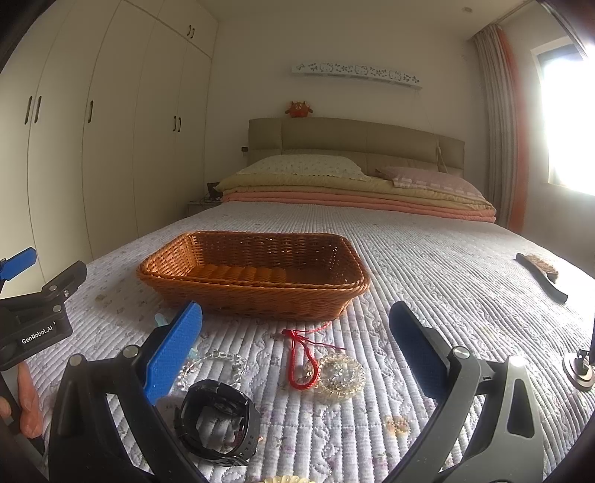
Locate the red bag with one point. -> No red bag in this image
